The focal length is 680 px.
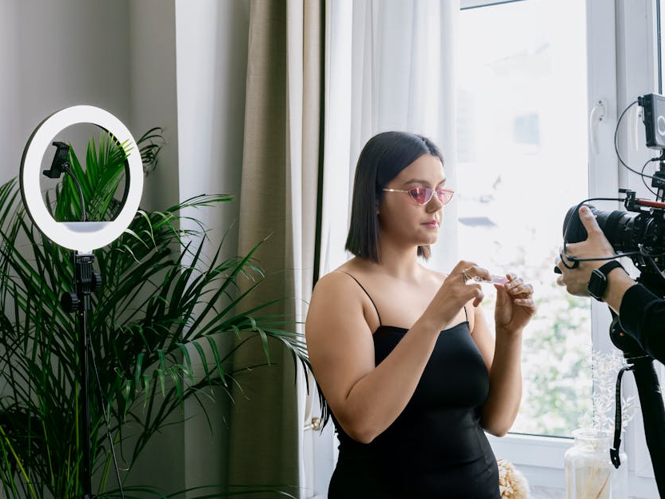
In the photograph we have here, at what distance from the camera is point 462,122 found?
2.13 meters

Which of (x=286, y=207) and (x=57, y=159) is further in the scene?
(x=286, y=207)

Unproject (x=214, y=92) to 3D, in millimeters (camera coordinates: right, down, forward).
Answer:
(-350, -466, 2014)

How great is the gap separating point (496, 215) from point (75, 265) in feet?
4.42

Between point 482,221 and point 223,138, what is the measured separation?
2.79 ft

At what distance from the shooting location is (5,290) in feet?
5.53

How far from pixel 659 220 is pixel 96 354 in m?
1.25

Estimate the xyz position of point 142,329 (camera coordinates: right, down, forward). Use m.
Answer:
(-0.45, 0.19, 1.60)

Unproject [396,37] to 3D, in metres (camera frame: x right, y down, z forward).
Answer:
(0.19, -0.63, 2.00)

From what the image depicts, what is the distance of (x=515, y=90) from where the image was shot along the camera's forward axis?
2127 millimetres

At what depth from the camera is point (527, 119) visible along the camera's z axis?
2.11 m

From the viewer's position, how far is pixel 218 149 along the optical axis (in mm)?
2032

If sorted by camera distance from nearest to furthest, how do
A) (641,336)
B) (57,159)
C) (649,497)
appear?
1. (641,336)
2. (57,159)
3. (649,497)

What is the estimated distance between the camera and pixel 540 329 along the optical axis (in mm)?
2083

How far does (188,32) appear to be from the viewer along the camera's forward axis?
193 cm

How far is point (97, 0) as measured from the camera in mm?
2103

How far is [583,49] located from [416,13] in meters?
0.53

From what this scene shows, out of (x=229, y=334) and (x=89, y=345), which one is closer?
(x=89, y=345)

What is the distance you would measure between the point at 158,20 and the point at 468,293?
4.27 ft

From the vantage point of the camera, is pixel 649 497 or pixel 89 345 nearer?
pixel 89 345

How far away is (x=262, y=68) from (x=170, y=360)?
0.89 meters

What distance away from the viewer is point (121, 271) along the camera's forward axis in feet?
5.49

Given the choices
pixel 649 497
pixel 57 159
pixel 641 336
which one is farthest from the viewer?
pixel 649 497
